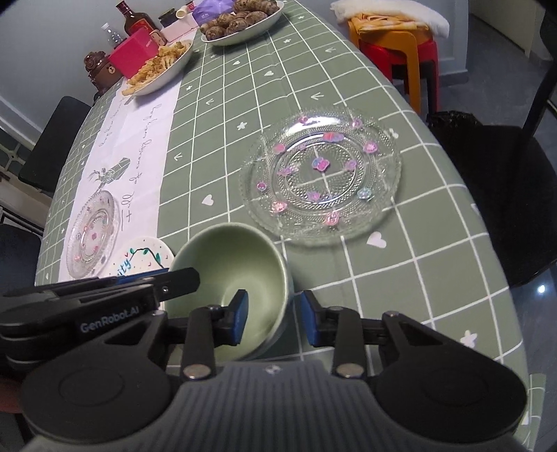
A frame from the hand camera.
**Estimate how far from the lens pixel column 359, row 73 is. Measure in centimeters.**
26.9 centimetres

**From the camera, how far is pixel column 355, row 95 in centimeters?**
25.8 centimetres

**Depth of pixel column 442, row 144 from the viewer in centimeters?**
49.2 centimetres

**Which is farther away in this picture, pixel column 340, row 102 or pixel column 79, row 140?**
pixel column 79, row 140

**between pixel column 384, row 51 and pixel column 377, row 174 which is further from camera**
pixel column 384, row 51

